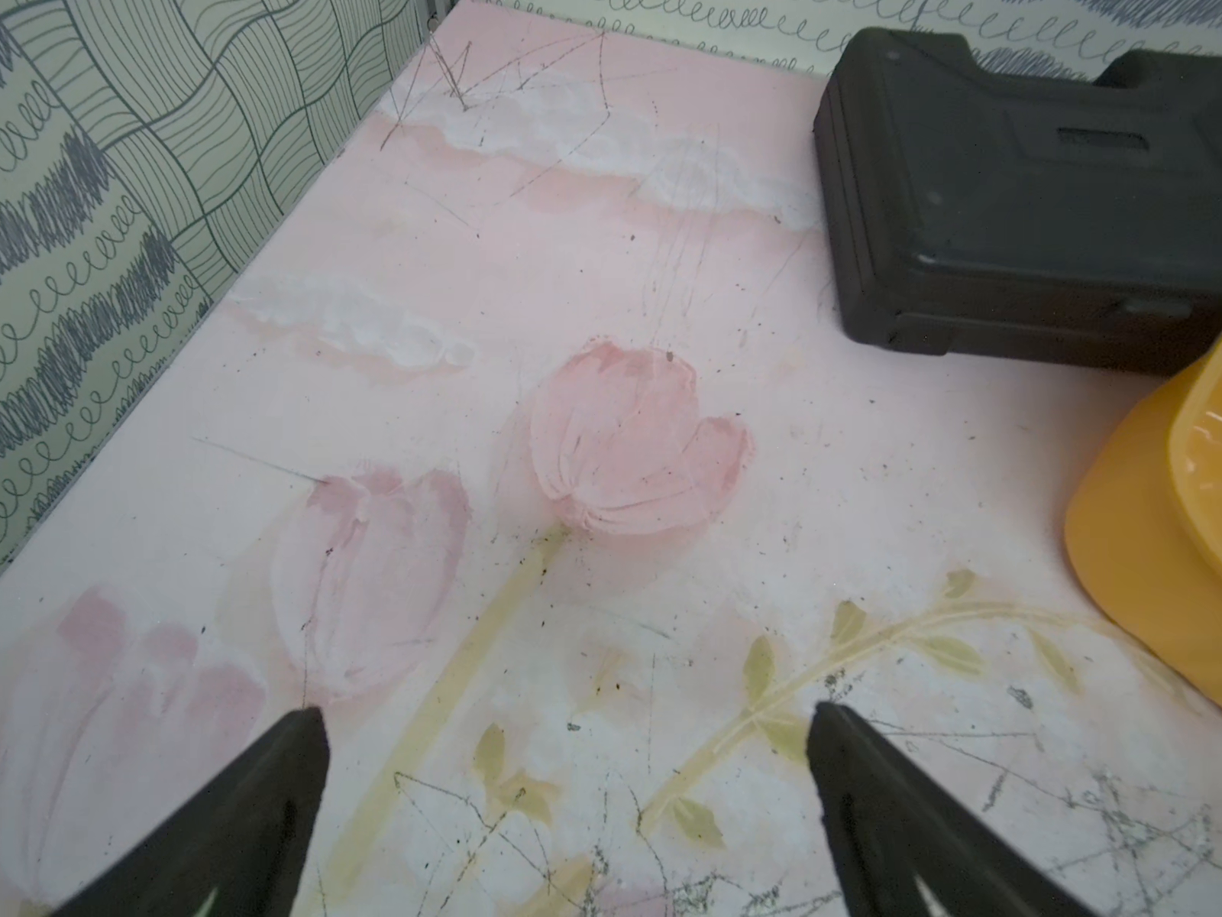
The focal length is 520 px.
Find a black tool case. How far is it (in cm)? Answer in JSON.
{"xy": [1062, 221], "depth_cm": 23.8}
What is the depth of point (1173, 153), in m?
0.260
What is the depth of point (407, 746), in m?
0.201
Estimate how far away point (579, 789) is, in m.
0.196
